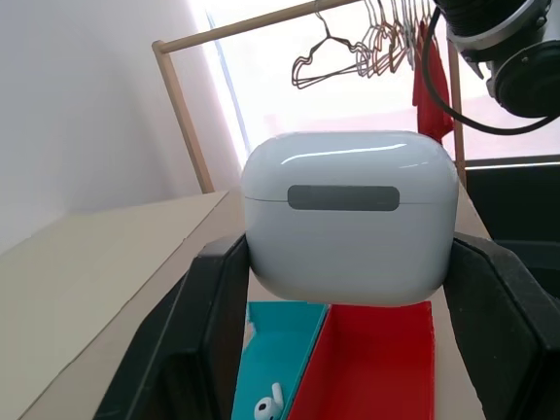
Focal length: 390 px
1. Could you tell me the width of the white case?
1.9in
2. From this vantage point, how far off is the earbud?
9.5in
